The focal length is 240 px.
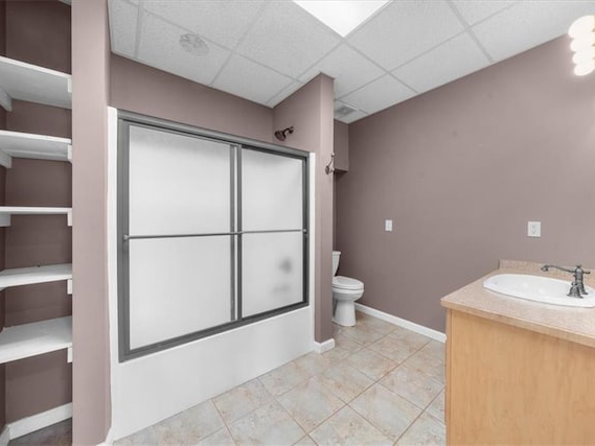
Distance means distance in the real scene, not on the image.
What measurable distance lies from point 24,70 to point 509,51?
10.0 ft

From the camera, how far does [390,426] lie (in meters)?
1.45

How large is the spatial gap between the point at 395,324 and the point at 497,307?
6.18 ft

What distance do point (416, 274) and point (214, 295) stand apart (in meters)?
2.05

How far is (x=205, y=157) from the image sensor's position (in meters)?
1.66

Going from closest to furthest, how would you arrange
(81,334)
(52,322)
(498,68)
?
(81,334)
(52,322)
(498,68)

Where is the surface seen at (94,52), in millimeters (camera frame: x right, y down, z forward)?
(-996, -836, 1203)

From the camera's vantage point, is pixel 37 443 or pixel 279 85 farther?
pixel 279 85

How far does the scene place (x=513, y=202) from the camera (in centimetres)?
197

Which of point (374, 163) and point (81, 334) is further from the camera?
point (374, 163)

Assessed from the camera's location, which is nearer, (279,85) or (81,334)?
(81,334)

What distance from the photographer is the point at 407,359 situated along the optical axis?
6.93 feet

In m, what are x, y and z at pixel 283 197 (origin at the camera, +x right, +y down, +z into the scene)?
(-0.12, -0.22, 2.11)

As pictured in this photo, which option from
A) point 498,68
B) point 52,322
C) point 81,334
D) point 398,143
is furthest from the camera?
point 398,143

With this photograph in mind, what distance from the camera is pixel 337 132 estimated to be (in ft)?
10.6

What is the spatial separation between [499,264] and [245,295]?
2099 mm

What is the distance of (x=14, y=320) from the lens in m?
1.36

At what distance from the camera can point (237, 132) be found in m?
2.63

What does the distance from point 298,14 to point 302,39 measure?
0.22 metres

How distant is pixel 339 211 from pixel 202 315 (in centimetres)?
233

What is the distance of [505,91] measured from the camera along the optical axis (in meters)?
2.00

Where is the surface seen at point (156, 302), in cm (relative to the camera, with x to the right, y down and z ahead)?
(-86, 48, 150)

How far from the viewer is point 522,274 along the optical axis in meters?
1.74
